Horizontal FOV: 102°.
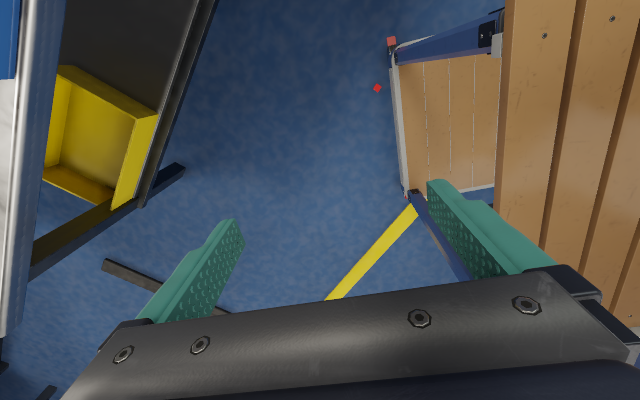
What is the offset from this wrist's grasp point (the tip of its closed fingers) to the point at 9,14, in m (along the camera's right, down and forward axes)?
(-0.359, -0.220, 0.143)

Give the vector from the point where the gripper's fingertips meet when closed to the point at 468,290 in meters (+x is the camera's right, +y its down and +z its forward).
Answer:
(0.028, 0.011, -0.095)

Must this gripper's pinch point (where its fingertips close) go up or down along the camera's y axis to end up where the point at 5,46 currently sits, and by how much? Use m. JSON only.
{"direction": "up", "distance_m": 0.191}

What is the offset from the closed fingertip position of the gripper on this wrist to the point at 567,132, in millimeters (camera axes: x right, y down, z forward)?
(326, -99, 194)

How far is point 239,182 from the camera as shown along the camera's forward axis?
1315mm

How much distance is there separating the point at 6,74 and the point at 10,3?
8.4 centimetres

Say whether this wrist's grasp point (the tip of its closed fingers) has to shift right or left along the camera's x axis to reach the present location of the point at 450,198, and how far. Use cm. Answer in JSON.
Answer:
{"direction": "right", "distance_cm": 5.4}

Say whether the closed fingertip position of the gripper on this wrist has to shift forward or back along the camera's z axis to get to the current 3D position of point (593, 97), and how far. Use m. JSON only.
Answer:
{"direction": "forward", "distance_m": 0.175}

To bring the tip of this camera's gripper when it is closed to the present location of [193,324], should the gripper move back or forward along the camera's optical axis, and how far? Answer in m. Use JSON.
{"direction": "back", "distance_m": 0.085}

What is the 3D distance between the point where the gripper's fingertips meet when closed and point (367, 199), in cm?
119.9

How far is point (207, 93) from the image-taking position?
1.14 metres

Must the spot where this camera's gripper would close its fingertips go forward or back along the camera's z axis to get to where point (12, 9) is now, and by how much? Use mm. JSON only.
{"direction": "forward", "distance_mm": 143}

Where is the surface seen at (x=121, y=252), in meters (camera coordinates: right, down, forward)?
(-1.183, 0.313, 1.545)

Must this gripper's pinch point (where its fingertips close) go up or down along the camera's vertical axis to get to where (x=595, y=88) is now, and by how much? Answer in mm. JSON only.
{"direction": "up", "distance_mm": 148}

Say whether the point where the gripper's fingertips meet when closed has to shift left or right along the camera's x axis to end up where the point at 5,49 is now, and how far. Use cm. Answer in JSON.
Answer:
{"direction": "left", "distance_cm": 38.0}

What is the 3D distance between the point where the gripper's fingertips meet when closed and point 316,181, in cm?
114.8

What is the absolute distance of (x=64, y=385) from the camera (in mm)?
2202

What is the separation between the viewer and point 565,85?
0.33m
